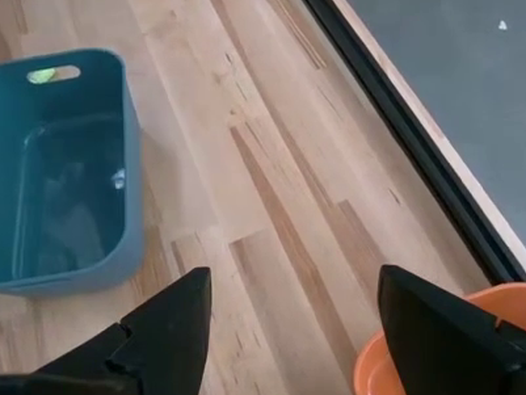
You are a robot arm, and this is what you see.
### Robot self-check: advance 200 mm in gripper direction; still short of the glossy teal plastic bin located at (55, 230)?
yes

### Where's the glossy teal plastic bin relative to the claw, left or right?
left

